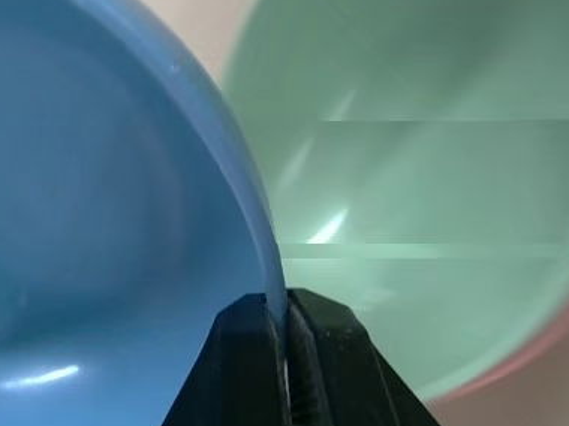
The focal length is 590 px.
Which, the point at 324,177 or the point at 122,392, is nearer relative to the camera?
the point at 122,392

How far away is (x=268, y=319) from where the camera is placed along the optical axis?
0.08 metres

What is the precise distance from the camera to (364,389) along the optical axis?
0.07 metres

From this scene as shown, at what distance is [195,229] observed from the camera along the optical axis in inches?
4.74

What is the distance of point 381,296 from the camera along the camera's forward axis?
0.21 metres

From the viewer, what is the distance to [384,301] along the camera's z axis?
0.701 feet

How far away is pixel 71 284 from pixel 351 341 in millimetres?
88

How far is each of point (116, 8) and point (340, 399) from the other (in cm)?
5.2

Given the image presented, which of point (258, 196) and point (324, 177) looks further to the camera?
point (324, 177)

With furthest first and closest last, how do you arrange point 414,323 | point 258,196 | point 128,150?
point 414,323 → point 128,150 → point 258,196

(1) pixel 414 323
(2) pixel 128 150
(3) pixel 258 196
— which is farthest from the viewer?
(1) pixel 414 323

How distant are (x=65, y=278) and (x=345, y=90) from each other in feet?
0.45

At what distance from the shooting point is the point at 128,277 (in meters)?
0.13

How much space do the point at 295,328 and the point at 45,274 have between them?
0.08 meters

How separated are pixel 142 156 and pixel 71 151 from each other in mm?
17

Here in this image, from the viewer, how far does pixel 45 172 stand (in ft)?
0.41

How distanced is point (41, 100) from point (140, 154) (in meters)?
0.02

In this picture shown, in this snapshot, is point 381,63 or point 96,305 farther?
point 381,63

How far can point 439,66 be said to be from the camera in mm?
211

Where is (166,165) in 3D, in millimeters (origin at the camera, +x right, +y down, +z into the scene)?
(-23, -9, 116)

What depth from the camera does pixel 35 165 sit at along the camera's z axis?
0.408 ft

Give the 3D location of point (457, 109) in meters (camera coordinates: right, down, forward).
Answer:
(0.057, -0.034, 0.206)

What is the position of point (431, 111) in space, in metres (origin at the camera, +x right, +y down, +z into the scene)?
(0.050, -0.035, 0.212)
